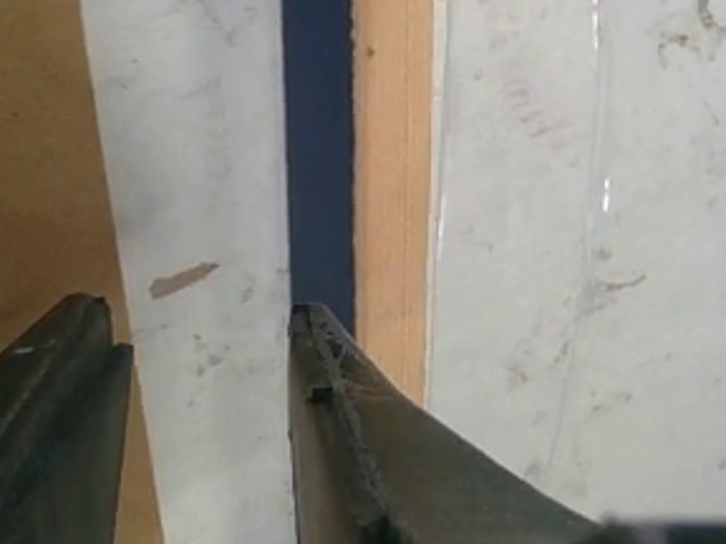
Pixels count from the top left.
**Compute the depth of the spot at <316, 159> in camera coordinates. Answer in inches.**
The camera is 7.3 in from the spot at <316, 159>.

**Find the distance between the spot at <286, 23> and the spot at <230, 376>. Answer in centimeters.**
Approximately 6.2 cm.

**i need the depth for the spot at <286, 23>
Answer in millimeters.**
I'd say 171 mm.

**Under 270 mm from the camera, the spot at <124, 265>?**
Yes

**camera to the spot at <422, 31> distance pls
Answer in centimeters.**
I'd say 18.5 cm.

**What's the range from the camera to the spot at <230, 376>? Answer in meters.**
0.192 m, roughly.

